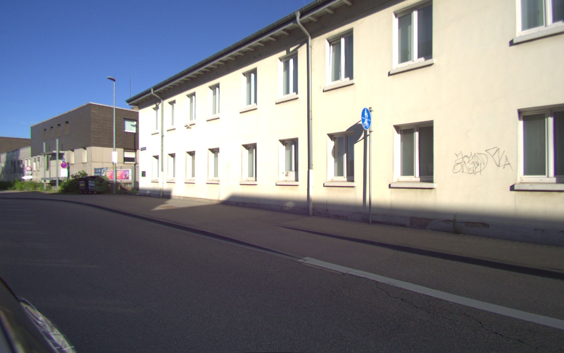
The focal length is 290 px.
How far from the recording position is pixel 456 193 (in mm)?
6907

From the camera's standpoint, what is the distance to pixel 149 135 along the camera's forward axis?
1935 cm

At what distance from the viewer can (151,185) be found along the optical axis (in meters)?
19.0

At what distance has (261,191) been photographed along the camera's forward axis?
38.2ft

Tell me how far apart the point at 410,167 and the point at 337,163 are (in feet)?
7.92

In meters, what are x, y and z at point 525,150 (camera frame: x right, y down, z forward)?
(5.34, -0.52, 6.30)

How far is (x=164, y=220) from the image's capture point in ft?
30.8

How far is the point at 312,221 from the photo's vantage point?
905 cm

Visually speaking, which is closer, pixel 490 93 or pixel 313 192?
pixel 490 93

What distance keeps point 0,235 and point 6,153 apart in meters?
56.2

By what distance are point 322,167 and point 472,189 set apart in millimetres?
4171

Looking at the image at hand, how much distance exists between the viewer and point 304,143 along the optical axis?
1014 cm

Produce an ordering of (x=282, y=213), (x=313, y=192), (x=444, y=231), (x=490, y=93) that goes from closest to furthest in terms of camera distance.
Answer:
(x=490, y=93) < (x=444, y=231) < (x=313, y=192) < (x=282, y=213)

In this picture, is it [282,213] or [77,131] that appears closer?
[282,213]

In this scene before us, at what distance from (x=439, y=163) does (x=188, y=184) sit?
12.1 m

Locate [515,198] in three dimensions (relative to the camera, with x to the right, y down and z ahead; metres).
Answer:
(5.02, 0.47, 6.18)

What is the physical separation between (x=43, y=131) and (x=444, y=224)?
134 ft

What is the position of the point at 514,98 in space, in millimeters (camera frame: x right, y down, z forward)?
(4966, -1572, 6137)

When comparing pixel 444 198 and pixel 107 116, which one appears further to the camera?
pixel 107 116

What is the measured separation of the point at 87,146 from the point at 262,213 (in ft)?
72.5

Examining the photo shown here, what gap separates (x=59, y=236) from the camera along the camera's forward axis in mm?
7849

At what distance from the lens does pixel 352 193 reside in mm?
8847

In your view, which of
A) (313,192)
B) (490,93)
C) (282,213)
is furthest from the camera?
(282,213)
